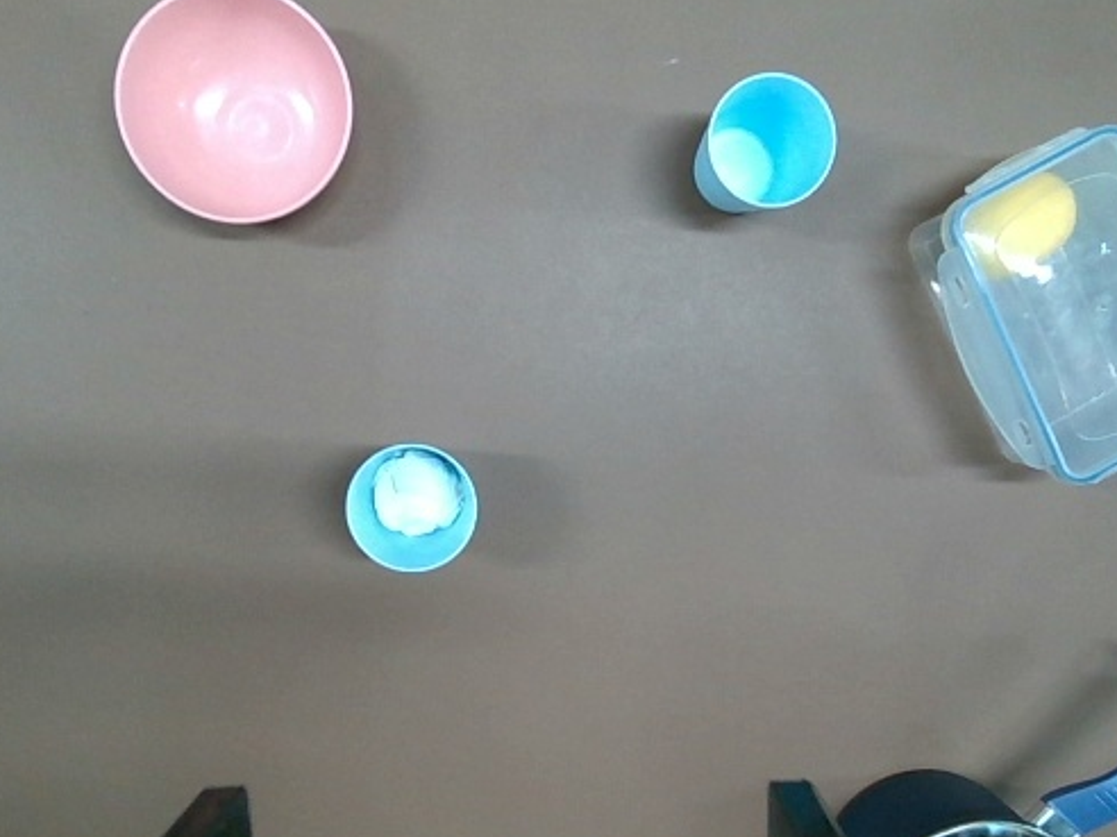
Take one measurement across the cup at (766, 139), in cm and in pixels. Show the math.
Physical span ≈ 8.4 cm
Endpoints: (766, 73), (766, 209)
Span in pixels = 209 - 73 = 136 px
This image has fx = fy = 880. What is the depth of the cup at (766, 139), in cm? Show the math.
Depth = focal length * physical span / span in pixels = 880 * 8.4 / 136 = 54.4 cm
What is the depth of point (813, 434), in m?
0.616
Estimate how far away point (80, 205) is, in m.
0.554
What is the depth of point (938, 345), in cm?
61.5
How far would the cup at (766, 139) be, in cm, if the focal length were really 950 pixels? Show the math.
Depth = focal length * physical span / span in pixels = 950 * 8.4 / 136 = 58.7 cm
